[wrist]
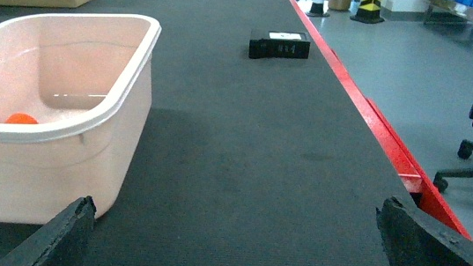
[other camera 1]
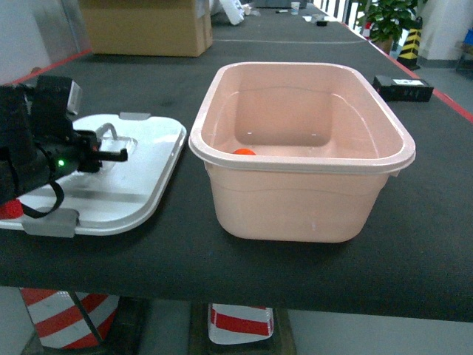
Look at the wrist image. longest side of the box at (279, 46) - 14.2 centimeters
